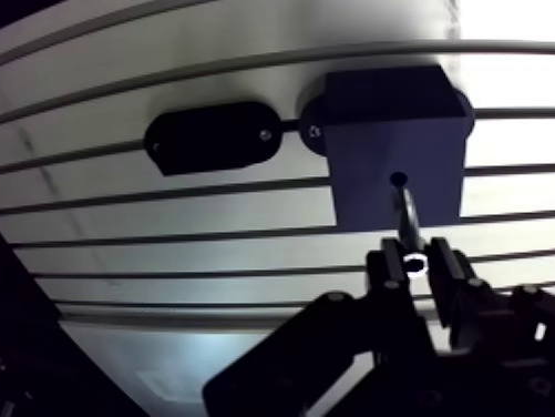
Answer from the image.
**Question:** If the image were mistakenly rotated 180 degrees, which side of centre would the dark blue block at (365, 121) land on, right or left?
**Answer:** left

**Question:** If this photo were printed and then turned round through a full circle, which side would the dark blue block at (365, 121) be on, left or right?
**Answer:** right

